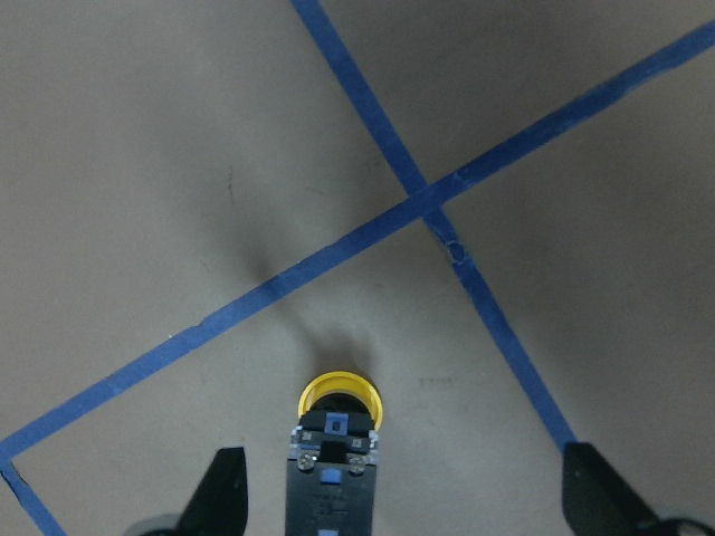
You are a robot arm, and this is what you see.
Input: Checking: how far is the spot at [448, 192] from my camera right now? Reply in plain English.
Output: The depth is 22.8 centimetres.
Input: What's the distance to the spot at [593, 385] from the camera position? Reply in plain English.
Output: Somewhere near 24.3 centimetres.
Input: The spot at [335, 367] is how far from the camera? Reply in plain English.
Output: It's 24.2 centimetres away.
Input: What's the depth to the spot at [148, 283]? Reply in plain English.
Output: Its depth is about 23.6 centimetres.
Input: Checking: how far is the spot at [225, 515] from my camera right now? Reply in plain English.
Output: 12.3 centimetres or so.
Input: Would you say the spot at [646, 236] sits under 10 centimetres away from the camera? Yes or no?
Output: no
